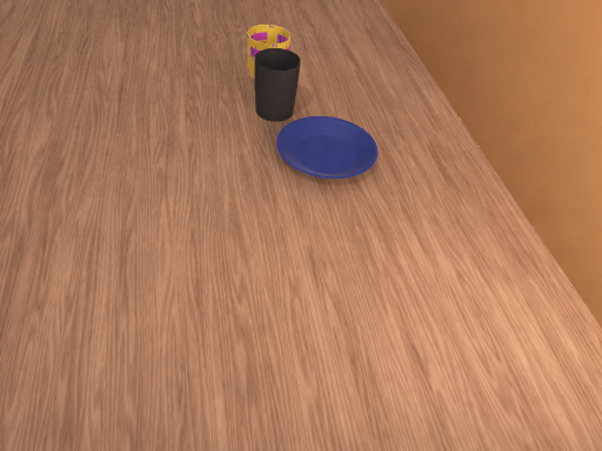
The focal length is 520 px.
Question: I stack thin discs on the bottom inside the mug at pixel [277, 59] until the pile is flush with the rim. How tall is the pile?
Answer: Approximately 90 mm

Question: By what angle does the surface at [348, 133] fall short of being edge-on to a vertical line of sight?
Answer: Approximately 58 deg

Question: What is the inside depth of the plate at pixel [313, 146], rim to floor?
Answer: Approximately 16 mm

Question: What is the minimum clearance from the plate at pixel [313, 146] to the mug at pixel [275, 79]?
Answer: Approximately 28 mm

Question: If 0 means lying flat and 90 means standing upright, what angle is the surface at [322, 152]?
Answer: Approximately 0 deg

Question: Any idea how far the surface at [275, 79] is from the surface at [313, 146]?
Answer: Approximately 117 mm

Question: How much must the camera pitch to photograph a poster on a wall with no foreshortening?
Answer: Approximately 46 deg

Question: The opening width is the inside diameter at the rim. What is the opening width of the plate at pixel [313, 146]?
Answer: Approximately 146 mm

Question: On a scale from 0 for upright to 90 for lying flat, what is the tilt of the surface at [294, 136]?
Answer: Approximately 59 deg

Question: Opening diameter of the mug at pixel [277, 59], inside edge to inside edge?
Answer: Approximately 70 mm

